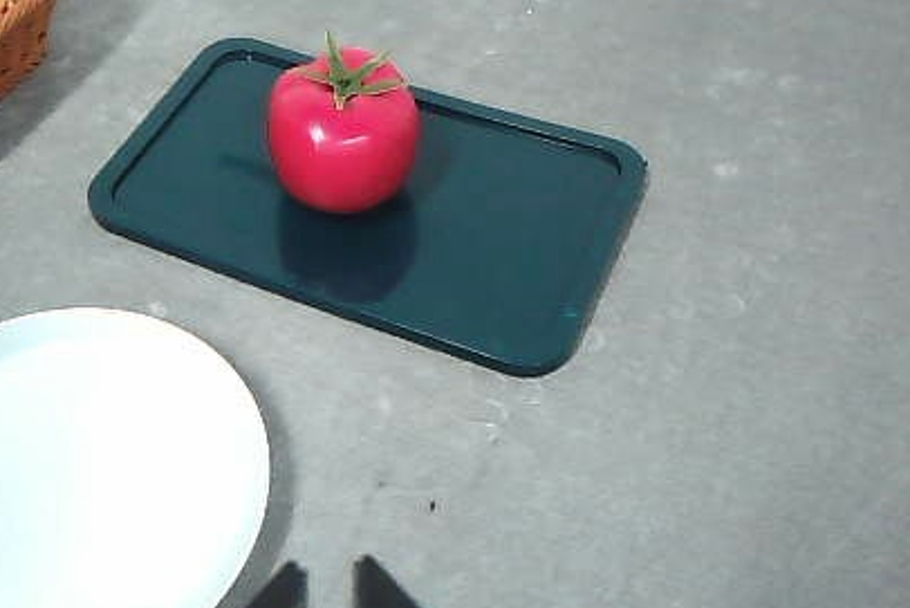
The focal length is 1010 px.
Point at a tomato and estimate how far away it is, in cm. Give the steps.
Position in the image: (344, 124)
Endpoints: (269, 102), (414, 157)
Span in the image = √((414 - 269)² + (157 - 102)²) = 155 px
Actual span ≈ 7.4 cm
Distance = focal length · actual span / span in the image = 1010 · 7.4 / 155 = 48.2 cm
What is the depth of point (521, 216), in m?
0.516
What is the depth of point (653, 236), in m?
0.509
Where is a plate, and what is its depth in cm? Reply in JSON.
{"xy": [45, 505], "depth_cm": 43.1}
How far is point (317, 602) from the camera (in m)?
0.406
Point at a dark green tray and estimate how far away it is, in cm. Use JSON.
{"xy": [483, 265], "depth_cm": 49.8}
